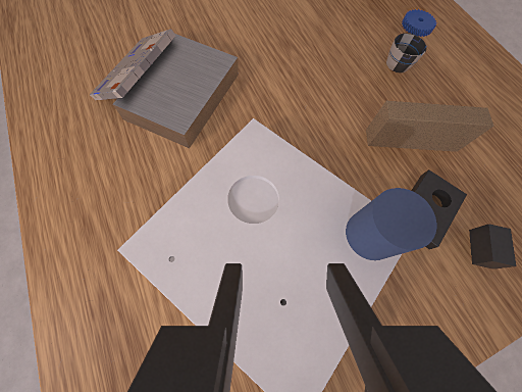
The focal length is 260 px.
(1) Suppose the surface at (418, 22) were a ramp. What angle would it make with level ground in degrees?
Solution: 0
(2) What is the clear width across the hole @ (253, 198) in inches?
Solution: 2
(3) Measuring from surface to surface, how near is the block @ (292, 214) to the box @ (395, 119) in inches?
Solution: 3
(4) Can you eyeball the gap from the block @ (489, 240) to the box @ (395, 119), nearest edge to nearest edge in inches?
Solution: 4
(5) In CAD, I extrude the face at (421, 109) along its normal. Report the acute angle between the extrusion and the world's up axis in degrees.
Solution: 0
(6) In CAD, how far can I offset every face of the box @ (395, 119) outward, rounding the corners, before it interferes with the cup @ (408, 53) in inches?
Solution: 4
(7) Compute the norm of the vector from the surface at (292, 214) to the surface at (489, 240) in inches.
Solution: 8
